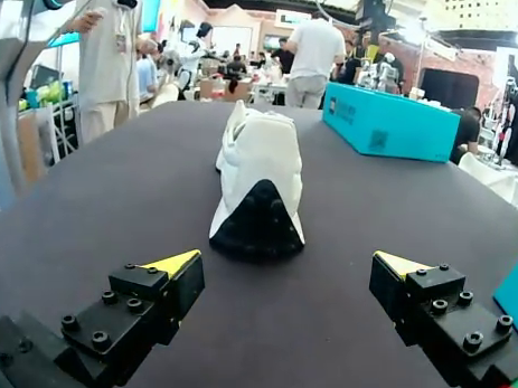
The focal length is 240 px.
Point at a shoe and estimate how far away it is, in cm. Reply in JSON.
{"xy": [255, 227], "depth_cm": 19.0}
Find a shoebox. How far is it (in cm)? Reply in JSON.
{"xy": [379, 123], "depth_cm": 49.2}
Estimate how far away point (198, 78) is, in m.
3.060
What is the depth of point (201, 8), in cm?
517.8
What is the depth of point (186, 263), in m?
0.096
